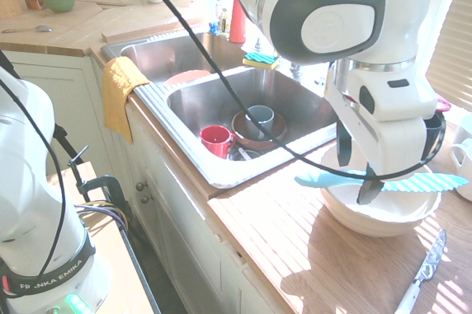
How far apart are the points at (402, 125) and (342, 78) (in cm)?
8.5
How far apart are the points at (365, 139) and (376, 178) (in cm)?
6.2
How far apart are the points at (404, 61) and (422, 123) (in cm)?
6.8
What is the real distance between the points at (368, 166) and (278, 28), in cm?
22.3
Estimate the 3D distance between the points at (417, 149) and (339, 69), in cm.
12.2
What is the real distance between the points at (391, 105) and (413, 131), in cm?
3.9
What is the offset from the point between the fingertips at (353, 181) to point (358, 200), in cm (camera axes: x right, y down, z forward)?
-0.8, 2.0, -4.0
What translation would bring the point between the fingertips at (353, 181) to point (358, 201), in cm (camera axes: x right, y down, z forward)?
-0.8, 2.2, -4.0
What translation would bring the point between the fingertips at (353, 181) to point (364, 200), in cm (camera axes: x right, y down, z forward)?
-0.2, 1.9, -4.7
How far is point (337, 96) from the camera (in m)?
0.48
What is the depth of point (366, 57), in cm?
34.8
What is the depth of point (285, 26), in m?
0.30
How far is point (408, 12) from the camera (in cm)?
31.4
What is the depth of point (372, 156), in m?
0.38
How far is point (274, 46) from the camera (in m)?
0.32
